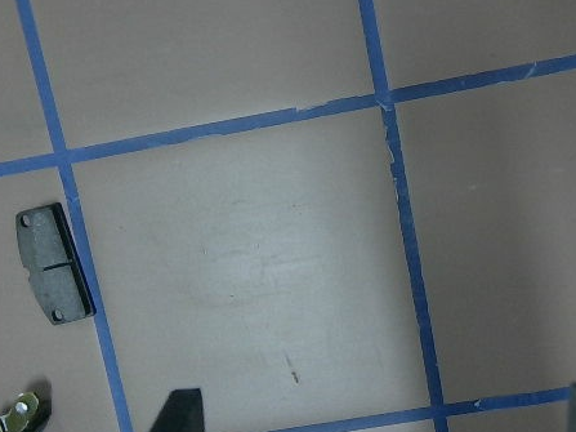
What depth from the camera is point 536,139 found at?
0.408 metres

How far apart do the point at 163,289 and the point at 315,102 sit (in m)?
0.181

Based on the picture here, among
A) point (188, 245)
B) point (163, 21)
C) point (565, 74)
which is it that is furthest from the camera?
point (188, 245)

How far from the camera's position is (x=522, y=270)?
1.399 ft

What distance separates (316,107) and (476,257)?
159mm

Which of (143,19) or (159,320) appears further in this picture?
(159,320)

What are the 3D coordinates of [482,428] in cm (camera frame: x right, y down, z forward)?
(14.8, 16.1, 45.3)

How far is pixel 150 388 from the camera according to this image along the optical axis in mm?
479

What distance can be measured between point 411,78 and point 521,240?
14.2cm

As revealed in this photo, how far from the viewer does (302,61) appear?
0.419 meters

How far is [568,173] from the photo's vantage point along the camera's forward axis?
40.9cm

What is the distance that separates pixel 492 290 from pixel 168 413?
34.5 centimetres

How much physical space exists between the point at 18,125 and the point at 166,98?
113 millimetres

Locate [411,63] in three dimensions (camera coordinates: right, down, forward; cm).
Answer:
(8.7, -10.7, 41.0)

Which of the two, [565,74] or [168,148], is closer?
[565,74]

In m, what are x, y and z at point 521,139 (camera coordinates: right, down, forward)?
(0.165, -0.054, 0.409)

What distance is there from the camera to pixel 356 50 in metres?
0.413

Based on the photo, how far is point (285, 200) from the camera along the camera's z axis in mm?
439

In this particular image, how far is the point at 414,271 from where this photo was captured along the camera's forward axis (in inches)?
17.19

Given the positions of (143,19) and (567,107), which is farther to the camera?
(143,19)

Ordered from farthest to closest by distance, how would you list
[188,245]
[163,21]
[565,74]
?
1. [188,245]
2. [163,21]
3. [565,74]

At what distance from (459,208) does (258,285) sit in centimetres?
15.9

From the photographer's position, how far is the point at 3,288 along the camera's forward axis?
0.477 meters
